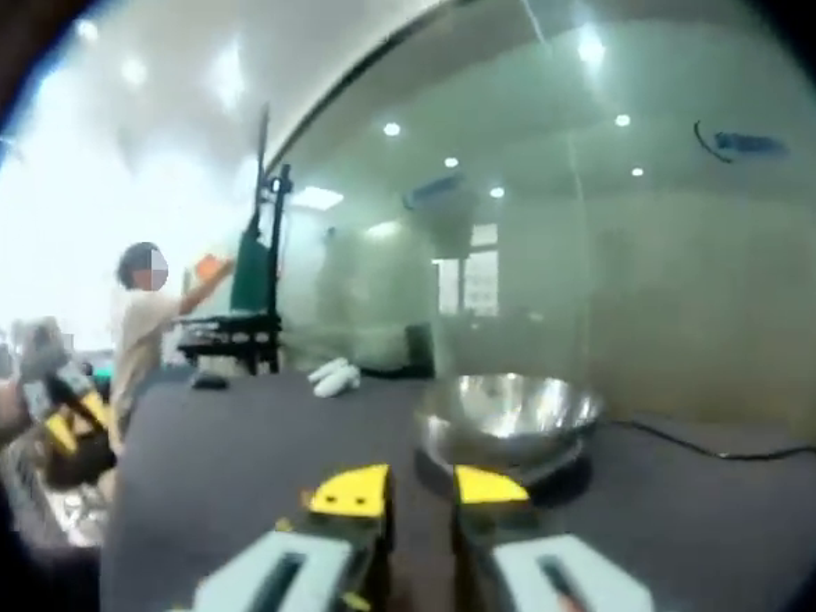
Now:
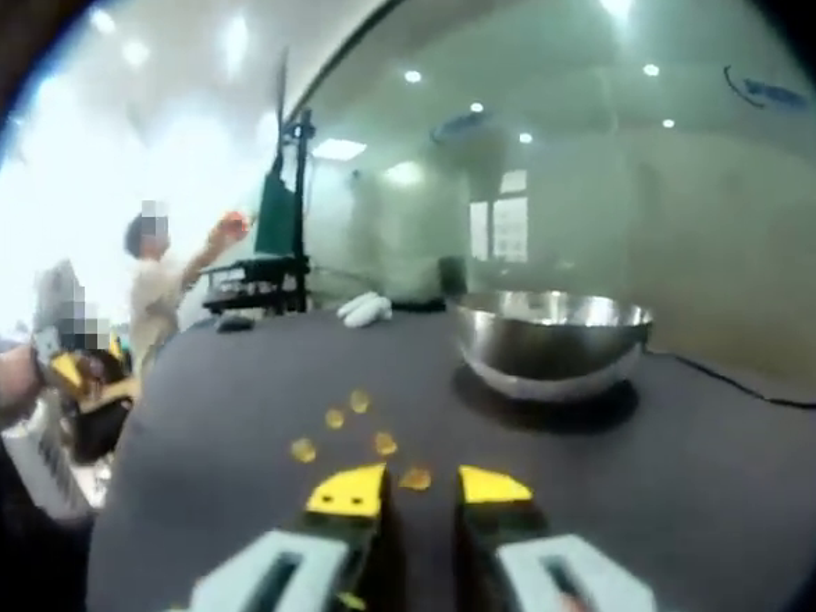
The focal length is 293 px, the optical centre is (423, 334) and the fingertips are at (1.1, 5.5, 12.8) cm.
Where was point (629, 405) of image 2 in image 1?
[587, 477]
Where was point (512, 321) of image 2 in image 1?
[468, 413]
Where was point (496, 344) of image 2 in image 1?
[452, 437]
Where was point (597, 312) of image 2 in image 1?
[548, 401]
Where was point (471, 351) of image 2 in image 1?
[425, 444]
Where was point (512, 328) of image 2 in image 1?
[468, 420]
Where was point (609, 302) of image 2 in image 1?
[563, 386]
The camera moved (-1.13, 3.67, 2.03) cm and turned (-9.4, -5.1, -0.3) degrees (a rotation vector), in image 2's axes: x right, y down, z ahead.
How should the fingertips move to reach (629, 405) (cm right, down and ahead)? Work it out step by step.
Match in image 1: (587, 477)
Lens distortion: too large to triangulate
Depth by eye ≈ 23.1 cm
Right of the camera ≈ 20.3 cm
Down from the camera ≈ 7.0 cm
Offset = (right, down, depth) - fingertips = (20.3, 7.0, 23.1) - (1.1, 5.5, 12.8) = (19.2, 1.5, 10.3) cm
Between the fingers? no
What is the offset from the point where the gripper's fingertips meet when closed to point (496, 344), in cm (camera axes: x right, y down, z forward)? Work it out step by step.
Match in image 1: (452, 437)
Lens distortion: too large to triangulate
Depth by eye ≈ 20.3 cm
Right of the camera = (x - centre x) · depth / focal length = (496 - 423) · 20.3 / 293 = 5.1 cm
Down from the camera = (y - centre y) · depth / focal length = (344 - 334) · 20.3 / 293 = 0.7 cm
Offset = (right, down, depth) - fingertips = (5.1, 0.7, 20.3) - (1.1, 5.5, 12.8) = (4.0, -4.8, 7.5) cm
Between the fingers? no
